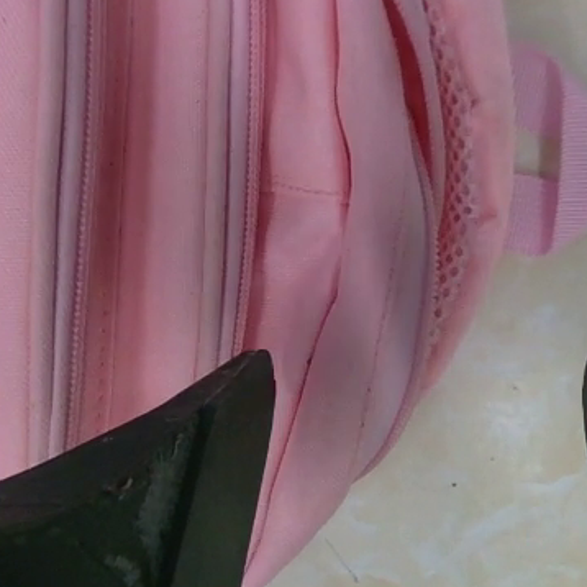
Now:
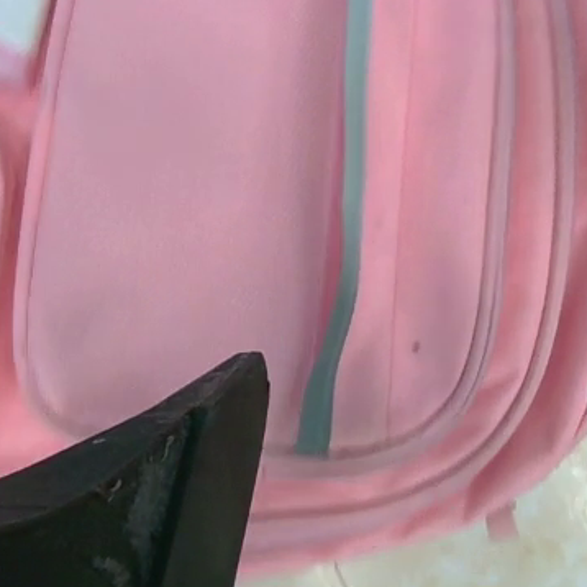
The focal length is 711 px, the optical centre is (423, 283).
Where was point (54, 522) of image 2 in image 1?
on the gripper
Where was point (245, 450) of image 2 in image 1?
on the gripper
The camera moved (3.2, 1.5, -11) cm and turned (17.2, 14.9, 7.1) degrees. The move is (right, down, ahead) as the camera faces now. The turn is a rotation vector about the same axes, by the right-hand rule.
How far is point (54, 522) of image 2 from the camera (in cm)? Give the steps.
Same point in image 1: it moves with the camera, so can't triangulate
Estimated depth ≈ 6.7 cm
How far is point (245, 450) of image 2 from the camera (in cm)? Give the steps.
Same point in image 1: it moves with the camera, so can't triangulate
Estimated depth ≈ 13.1 cm
